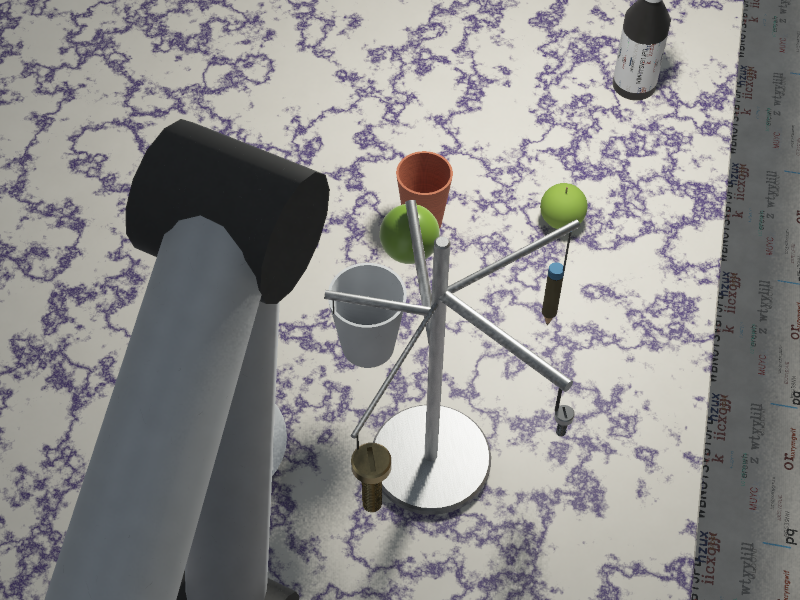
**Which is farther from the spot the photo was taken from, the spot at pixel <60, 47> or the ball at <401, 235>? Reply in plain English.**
The spot at pixel <60, 47> is more distant.

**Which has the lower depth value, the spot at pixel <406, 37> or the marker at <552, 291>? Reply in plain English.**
The marker at <552, 291>.

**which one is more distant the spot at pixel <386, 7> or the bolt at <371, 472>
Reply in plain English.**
The farther one is the spot at pixel <386, 7>.

